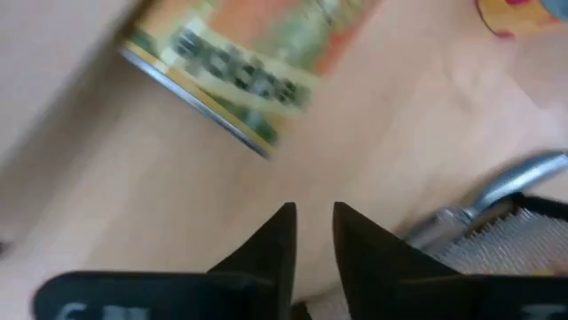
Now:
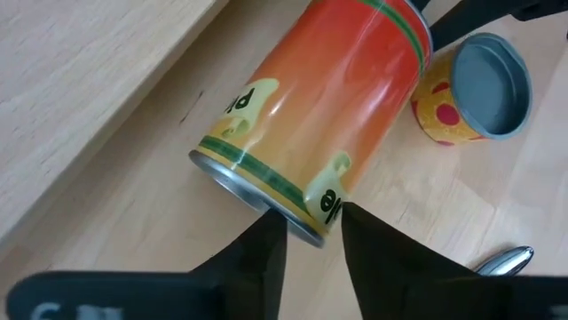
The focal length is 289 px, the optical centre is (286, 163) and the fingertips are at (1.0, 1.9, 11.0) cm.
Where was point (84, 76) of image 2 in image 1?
out of view
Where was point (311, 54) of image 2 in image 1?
out of view
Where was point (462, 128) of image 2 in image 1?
[532, 9]
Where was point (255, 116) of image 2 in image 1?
out of view
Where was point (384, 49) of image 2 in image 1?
out of view
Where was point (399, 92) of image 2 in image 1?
out of view
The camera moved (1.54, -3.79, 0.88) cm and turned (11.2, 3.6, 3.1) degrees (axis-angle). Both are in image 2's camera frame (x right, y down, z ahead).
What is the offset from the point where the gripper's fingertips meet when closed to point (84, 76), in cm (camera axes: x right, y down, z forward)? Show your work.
In image 1: out of view, so can't triangulate
Depth ≈ 9.3 cm
Right of the camera = (x - centre x) * depth / focal length = (84 - 286) * 9.3 / 289 = -6.5 cm
Down from the camera = (y - centre y) * depth / focal length = (76 - 163) * 9.3 / 289 = -2.8 cm
Offset = (right, down, depth) - fingertips = (-6.5, -2.8, 9.3) - (1.0, 1.9, 11.0) = (-7.5, -4.7, -1.7) cm
Is that point where the fingertips would close? no
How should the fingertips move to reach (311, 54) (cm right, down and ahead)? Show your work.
In image 1: out of view, so can't triangulate
Depth ≈ 10.3 cm
Right of the camera = (x - centre x) * depth / focal length = (311 - 286) * 10.3 / 289 = 0.9 cm
Down from the camera = (y - centre y) * depth / focal length = (54 - 163) * 10.3 / 289 = -3.9 cm
Offset = (right, down, depth) - fingertips = (0.9, -3.9, 10.3) - (1.0, 1.9, 11.0) = (-0.1, -5.8, -0.7) cm
Is that point where the fingertips would close? no
